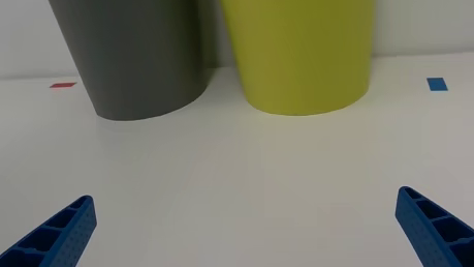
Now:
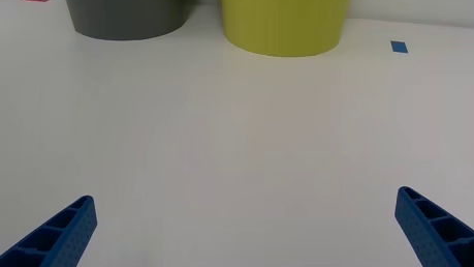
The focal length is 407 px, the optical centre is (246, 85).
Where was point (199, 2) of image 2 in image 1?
[220, 65]
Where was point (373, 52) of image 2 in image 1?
[406, 94]
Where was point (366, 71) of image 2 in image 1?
[400, 119]
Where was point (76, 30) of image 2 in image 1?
[97, 113]
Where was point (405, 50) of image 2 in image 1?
[443, 86]
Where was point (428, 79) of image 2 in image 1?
[472, 118]
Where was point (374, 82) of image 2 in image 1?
[410, 131]
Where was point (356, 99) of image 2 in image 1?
[392, 155]
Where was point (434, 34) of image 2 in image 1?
[473, 64]
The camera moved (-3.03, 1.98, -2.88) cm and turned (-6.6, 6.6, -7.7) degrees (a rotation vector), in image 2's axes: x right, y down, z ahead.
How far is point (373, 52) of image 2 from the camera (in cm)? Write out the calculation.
Same point in image 1: (406, 94)
Lens distortion: small
With the camera's turn undone = (406, 94) rotated by (6.6, -6.6, 7.7) degrees = (355, 65)
Shift in x = 355 − 373 = -18 px
Pixels from centre = 355 − 246 = 109 px
Depth = (focal length × move right − pixels from centre × move ahead) ÷ shift = (407 × (-3.03) − 109 × (-2.88)) ÷ (-18) = (-1233.21 − (-313.92)) ÷ (-18) = -919.29 ÷ (-18) = 51.1 cm
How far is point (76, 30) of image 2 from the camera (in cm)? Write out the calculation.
Same point in image 1: (97, 113)
Lens distortion: small
With the camera's turn undone = (97, 113) rotated by (6.6, -6.6, 7.7) degrees = (42, 42)
Shift in x = 42 − 76 = -34 px
Pixels from centre = 42 − 246 = -204 px
Depth = (focal length × move right − pixels from centre × move ahead) ÷ shift = (407 × (-3.03) − (-204) × (-2.88)) ÷ (-34) = (-1233.21 − 587.52) ÷ (-34) = -1820.73 ÷ (-34) = 53.6 cm
